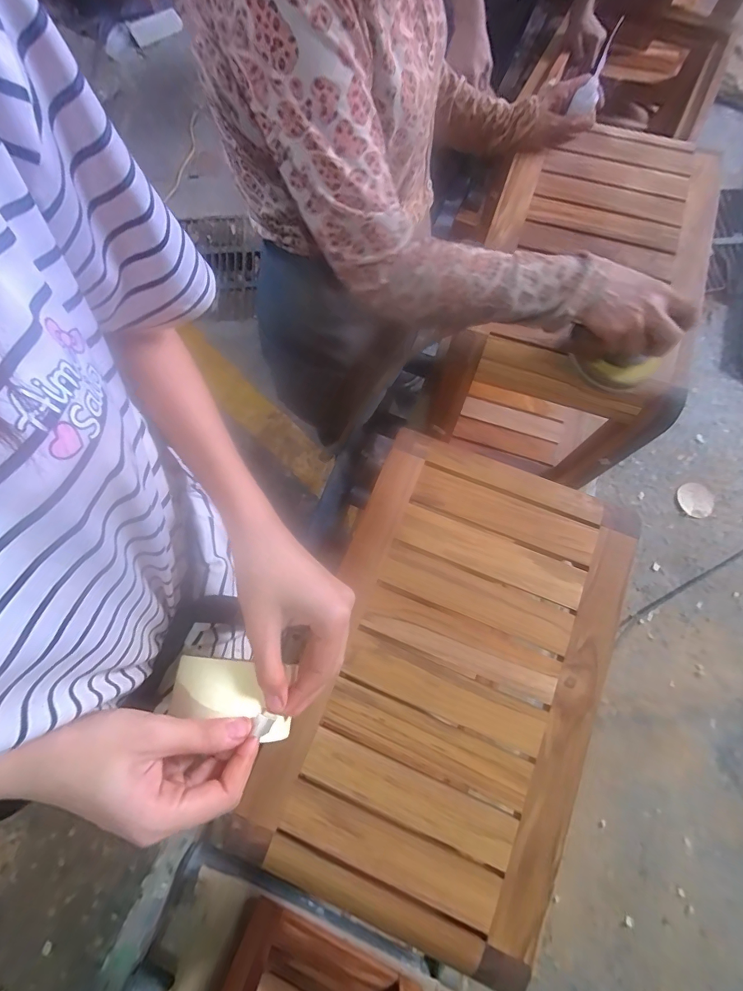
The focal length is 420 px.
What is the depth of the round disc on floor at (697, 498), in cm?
135.1
